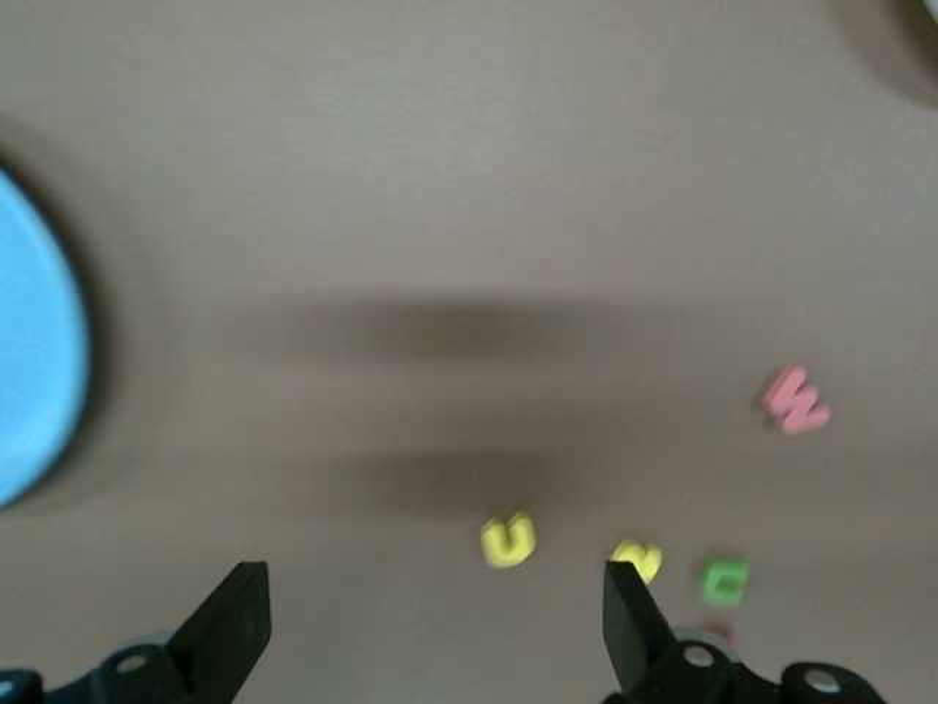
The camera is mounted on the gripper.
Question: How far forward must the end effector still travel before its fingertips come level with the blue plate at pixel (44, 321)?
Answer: 97 millimeters.

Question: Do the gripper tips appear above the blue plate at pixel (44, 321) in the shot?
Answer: No.

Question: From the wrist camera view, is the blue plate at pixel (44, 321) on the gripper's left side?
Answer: Yes.

